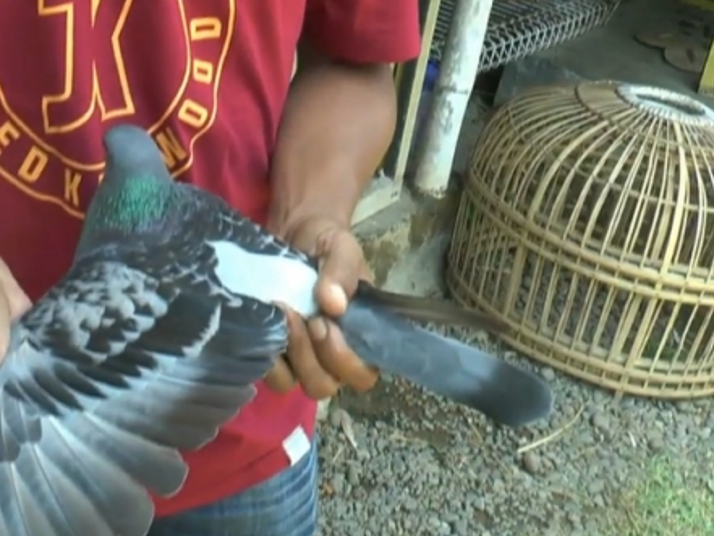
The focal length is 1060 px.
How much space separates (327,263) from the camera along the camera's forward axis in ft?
2.77

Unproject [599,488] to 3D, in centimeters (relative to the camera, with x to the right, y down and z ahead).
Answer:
(52, 47, 230)

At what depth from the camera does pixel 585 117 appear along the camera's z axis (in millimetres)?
2566

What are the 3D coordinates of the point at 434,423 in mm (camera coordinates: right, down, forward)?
(173, 348, 2377)

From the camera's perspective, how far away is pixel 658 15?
13.4ft

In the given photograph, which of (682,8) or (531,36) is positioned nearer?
(531,36)

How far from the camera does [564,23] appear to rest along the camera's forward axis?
298 centimetres

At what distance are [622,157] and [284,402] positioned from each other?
166 cm

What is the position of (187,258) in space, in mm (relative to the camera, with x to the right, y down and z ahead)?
(-133, -8, 818)

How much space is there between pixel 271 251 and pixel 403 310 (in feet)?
0.37

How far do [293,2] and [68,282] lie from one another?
30 cm

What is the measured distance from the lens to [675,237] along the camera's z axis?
2396 millimetres

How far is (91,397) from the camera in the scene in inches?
27.9

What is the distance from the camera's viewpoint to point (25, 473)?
2.22ft

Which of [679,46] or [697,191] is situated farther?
[679,46]

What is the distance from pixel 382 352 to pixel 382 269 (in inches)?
67.8

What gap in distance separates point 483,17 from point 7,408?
1.92m

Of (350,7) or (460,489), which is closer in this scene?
(350,7)

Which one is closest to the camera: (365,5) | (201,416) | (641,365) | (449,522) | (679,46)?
(201,416)

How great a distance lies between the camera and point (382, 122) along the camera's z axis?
3.39 ft

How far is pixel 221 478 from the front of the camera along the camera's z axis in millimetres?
932

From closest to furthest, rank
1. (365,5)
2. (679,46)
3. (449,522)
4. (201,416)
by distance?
(201,416), (365,5), (449,522), (679,46)

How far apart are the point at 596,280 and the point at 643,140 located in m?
0.34
